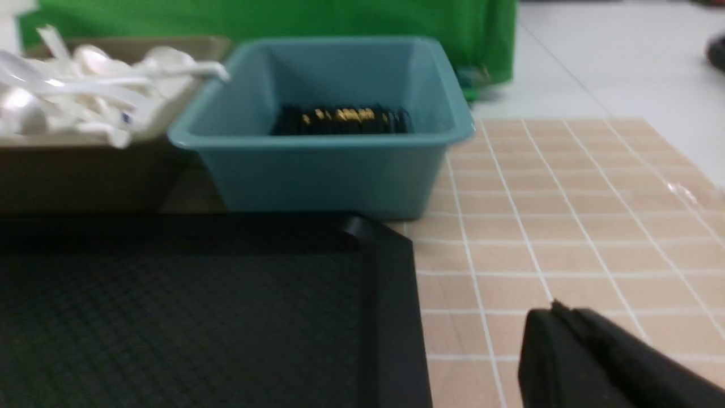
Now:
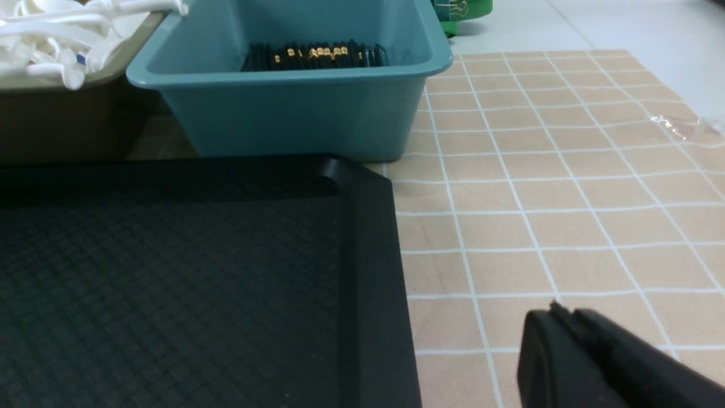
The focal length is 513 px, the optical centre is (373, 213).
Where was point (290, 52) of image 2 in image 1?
[318, 112]
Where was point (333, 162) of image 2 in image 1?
[356, 220]
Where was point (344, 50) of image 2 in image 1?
[369, 112]
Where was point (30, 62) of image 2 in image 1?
[80, 120]
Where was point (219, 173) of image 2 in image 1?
[246, 227]
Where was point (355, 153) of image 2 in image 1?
[377, 212]
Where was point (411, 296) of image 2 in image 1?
[430, 355]
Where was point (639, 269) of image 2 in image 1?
[658, 337]
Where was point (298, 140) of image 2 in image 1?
[323, 198]
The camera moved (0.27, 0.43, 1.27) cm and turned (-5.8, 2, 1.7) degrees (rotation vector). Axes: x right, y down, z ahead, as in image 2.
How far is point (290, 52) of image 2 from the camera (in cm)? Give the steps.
In image 1: (318, 112)
Lens distortion: small
Without the rotation = (318, 112) rotated by (5.8, -2, -1.7) degrees = (294, 58)
Parallax in y = 58 - 52 = 6 px, too small to triangulate
Depth by eye ≈ 58.1 cm
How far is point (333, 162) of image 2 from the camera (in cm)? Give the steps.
In image 1: (356, 220)
Lens distortion: small
Without the rotation = (356, 220) rotated by (5.8, -2, -1.7) degrees = (337, 169)
Parallax in y = 169 - 162 = 7 px, too small to triangulate
Depth by eye ≈ 40.3 cm
